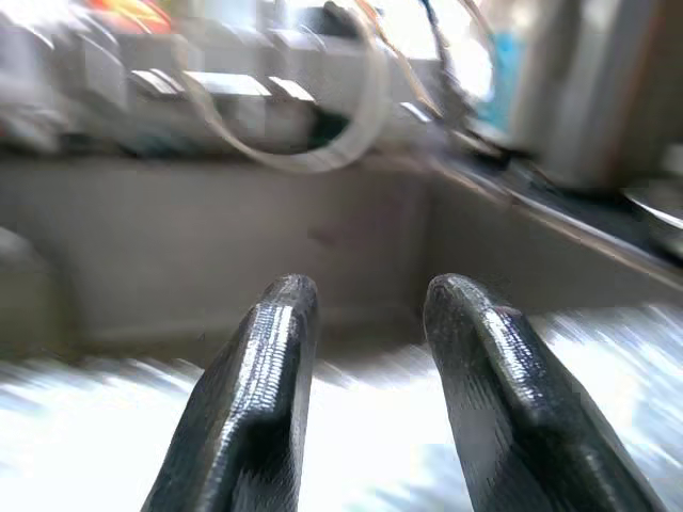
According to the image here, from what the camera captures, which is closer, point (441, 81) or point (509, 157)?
point (441, 81)

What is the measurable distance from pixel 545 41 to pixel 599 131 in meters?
0.119

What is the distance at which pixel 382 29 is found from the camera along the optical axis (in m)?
0.530

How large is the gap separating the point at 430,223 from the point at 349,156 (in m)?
0.139

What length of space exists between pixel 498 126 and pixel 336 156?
0.666 feet

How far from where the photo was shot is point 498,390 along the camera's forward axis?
0.062m

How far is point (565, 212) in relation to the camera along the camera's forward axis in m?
0.378

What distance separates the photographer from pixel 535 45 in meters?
0.455

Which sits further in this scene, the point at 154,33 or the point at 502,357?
the point at 154,33

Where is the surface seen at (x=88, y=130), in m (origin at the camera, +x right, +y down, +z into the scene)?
(-0.283, -0.136, 0.469)

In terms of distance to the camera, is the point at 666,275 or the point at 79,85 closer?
the point at 666,275

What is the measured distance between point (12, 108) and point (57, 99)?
0.138 feet

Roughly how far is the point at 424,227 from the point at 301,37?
279 millimetres

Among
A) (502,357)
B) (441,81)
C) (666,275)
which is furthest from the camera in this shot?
(441,81)

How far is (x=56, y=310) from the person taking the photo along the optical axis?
17.43 inches

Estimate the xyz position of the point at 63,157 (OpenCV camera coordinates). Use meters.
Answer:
(-0.290, -0.100, 0.440)

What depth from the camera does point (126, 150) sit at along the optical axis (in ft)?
1.506

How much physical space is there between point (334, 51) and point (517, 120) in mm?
232

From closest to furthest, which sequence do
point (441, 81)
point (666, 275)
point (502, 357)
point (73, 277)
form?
point (502, 357), point (666, 275), point (441, 81), point (73, 277)

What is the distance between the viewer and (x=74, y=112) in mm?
463

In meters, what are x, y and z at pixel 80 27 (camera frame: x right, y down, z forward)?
(-0.276, -0.238, 0.446)

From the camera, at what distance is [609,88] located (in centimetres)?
39.3

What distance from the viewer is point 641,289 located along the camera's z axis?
0.299 meters
